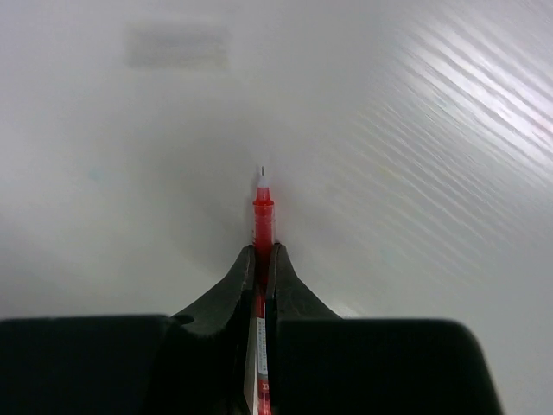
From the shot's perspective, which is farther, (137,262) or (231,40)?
(137,262)

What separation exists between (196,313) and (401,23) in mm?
118

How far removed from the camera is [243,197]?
0.144m

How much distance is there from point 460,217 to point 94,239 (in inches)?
6.32

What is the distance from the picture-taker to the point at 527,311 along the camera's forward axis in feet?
0.465

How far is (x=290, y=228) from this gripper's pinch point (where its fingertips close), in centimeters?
1.6

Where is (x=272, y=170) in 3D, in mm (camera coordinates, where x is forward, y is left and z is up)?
(140, 2, 16)

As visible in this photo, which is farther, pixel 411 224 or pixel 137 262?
pixel 137 262

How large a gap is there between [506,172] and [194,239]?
0.129m

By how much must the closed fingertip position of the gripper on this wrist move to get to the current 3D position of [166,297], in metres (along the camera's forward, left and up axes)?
(0.012, 0.048, -0.022)

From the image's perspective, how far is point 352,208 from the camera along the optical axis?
14.0cm

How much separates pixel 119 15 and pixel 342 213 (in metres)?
0.118

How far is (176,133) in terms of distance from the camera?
0.463 ft

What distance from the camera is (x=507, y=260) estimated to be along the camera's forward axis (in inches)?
5.41

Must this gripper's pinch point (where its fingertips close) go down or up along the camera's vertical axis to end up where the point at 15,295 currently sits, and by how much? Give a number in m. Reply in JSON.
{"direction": "down", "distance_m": 0.024}

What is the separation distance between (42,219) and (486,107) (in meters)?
0.195

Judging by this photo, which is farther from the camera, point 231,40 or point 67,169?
point 67,169

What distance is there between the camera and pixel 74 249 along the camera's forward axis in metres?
0.161

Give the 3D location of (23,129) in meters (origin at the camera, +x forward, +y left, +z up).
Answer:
(0.149, 0.112, 0.036)

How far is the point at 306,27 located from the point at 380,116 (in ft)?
0.141

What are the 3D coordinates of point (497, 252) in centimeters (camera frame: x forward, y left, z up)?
(13.7, -8.9, -1.7)

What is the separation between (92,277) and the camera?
0.164 m

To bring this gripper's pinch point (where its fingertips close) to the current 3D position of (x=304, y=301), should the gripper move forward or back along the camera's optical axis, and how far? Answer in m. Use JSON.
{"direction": "back", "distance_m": 0.063}

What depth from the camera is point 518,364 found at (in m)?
0.148

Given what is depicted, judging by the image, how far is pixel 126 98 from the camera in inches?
5.51
